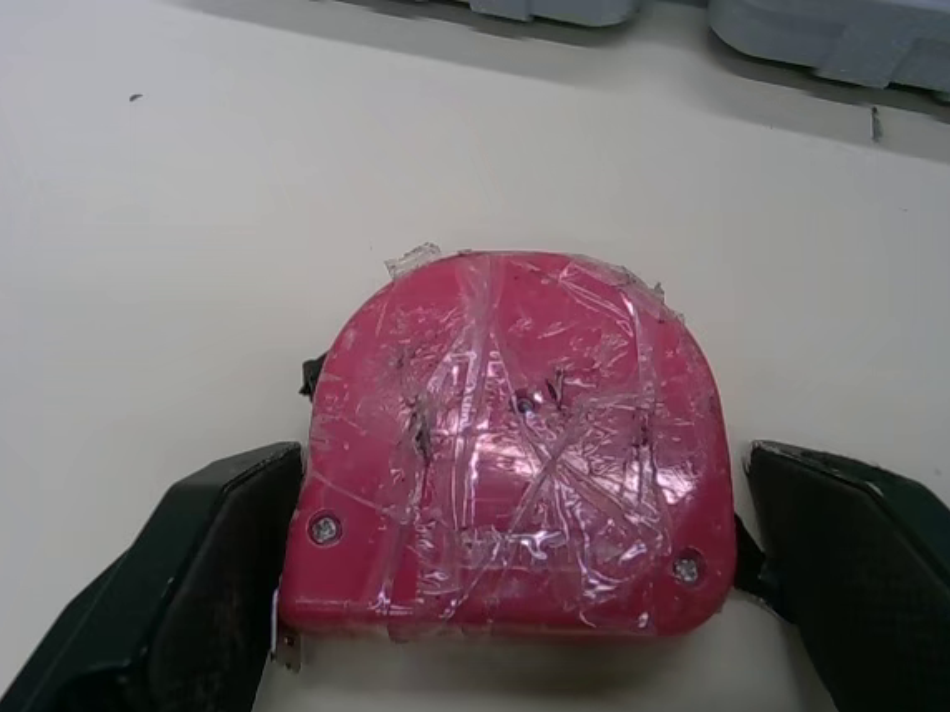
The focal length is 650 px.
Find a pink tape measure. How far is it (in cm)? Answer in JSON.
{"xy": [510, 438], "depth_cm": 8.1}
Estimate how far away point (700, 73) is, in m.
0.142
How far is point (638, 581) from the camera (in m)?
0.075
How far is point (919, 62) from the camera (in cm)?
12.5
